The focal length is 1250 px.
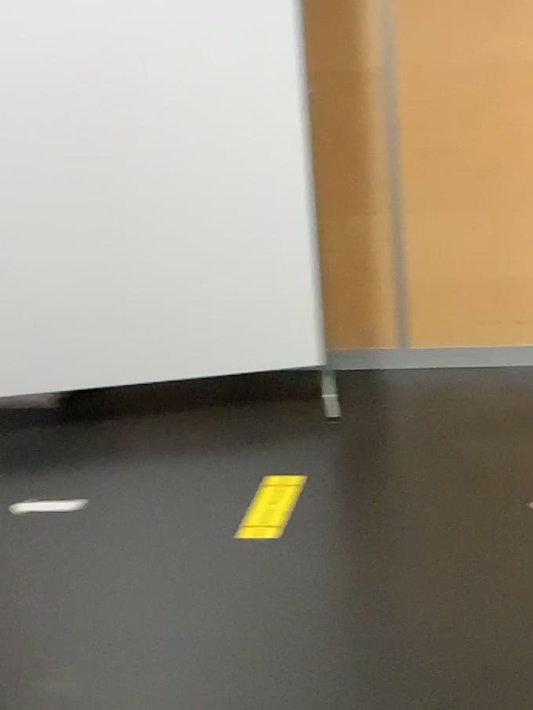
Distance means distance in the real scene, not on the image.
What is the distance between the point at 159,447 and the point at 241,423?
29cm

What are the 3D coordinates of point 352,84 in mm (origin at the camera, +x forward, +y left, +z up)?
(4212, -293, 918)

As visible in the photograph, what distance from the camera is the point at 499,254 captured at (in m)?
4.29

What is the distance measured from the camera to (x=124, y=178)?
3.94m

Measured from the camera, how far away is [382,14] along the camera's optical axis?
4.11 metres

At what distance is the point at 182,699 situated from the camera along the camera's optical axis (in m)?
2.57

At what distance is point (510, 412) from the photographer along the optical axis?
3.94 m

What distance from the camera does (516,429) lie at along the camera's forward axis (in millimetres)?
3794

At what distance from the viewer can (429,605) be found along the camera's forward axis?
285cm

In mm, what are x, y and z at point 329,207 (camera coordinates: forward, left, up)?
(4337, -219, 514)

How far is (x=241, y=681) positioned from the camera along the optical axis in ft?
8.59

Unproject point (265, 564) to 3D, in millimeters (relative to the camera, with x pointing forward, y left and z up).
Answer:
(3126, 3, -523)

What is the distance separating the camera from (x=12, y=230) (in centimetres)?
394
